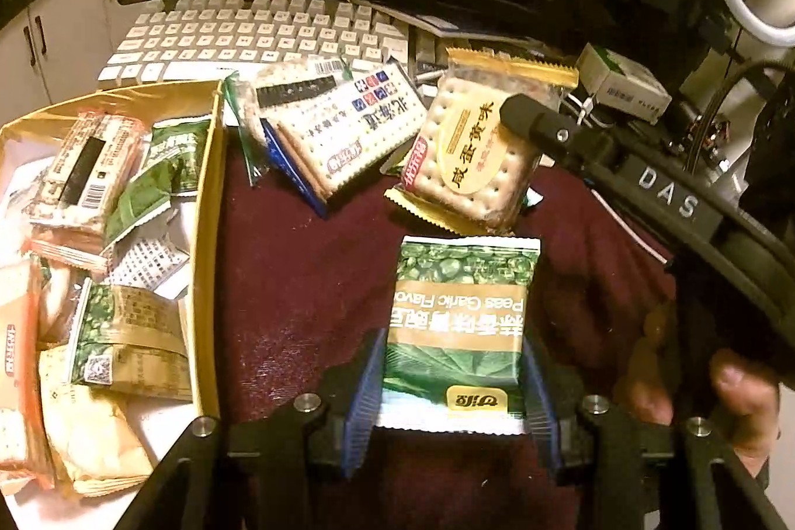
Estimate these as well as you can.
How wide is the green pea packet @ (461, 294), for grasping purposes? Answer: 44 millimetres.
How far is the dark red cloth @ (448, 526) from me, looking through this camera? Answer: 130 millimetres.
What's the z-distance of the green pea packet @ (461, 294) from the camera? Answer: 119 millimetres.
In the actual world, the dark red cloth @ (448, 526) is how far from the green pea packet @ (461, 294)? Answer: 114 millimetres.
